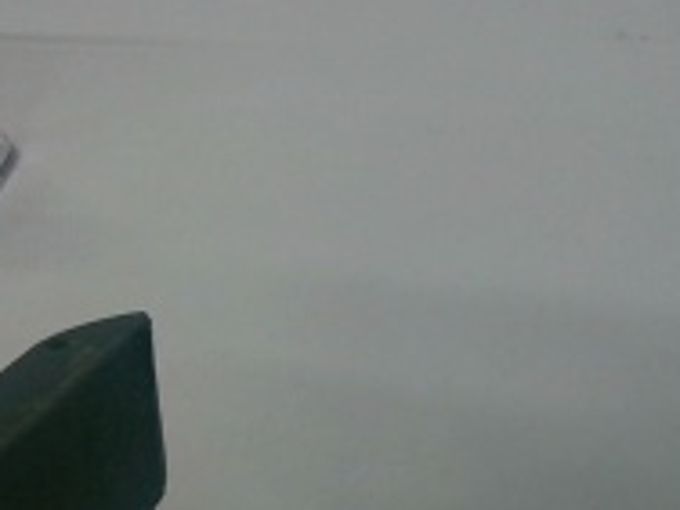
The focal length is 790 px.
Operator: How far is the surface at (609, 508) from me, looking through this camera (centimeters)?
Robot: 14.3 centimeters.
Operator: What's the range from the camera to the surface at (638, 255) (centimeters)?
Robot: Estimated at 17.3 centimeters.
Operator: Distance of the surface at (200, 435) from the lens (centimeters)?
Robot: 17.6 centimeters.
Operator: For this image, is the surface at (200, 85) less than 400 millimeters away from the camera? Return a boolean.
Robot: true
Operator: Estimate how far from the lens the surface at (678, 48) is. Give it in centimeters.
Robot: That's 20.6 centimeters.
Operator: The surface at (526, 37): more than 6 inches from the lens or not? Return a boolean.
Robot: true
